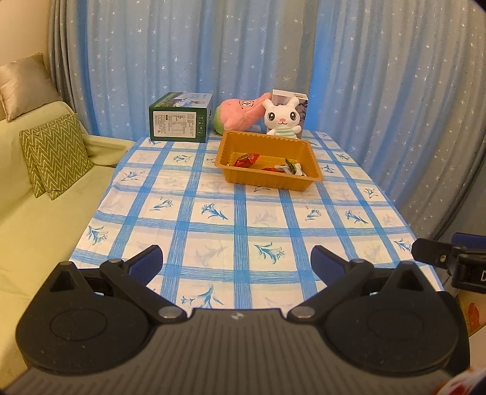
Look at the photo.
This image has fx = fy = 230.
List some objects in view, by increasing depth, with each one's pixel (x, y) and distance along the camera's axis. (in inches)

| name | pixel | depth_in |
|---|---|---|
| red snack packet | [247, 160] | 24.9 |
| orange plastic basket | [273, 150] | 27.9 |
| green cardboard box | [176, 116] | 28.3 |
| white bunny plush toy | [282, 120] | 28.5 |
| blue star curtain | [399, 85] | 29.1 |
| white box | [279, 97] | 29.7 |
| pink plush toy | [237, 114] | 30.9 |
| green zigzag pillow | [55, 154] | 35.7 |

